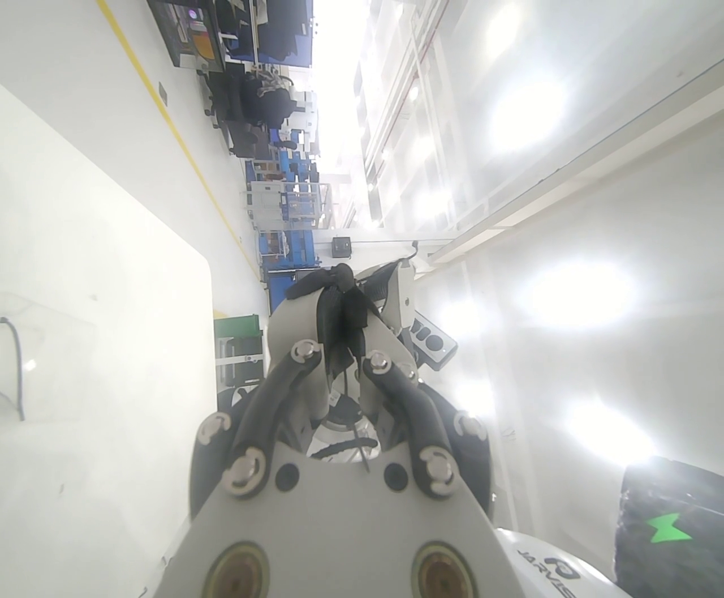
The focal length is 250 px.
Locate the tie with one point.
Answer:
[359,441]

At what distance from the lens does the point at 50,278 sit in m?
0.265

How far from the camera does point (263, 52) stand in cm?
272.7

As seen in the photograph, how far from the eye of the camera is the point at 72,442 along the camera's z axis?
272 mm

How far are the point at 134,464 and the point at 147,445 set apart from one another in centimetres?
3.9

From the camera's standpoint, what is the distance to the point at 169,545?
42.3cm

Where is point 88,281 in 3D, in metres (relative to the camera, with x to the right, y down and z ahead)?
(-0.323, -0.020, 0.314)

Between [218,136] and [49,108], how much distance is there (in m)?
2.850

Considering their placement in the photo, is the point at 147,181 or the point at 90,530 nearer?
the point at 90,530

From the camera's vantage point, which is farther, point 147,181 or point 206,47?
point 206,47

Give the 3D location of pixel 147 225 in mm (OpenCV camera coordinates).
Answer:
(-359, -128, 452)

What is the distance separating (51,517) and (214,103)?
396.3 centimetres

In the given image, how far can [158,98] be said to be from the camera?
6.251ft

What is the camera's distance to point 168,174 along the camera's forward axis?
2018 millimetres

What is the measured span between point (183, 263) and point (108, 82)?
65.10 inches

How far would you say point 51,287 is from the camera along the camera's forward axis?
266 mm

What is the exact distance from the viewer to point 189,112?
2.488 m

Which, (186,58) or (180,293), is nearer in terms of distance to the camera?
(180,293)
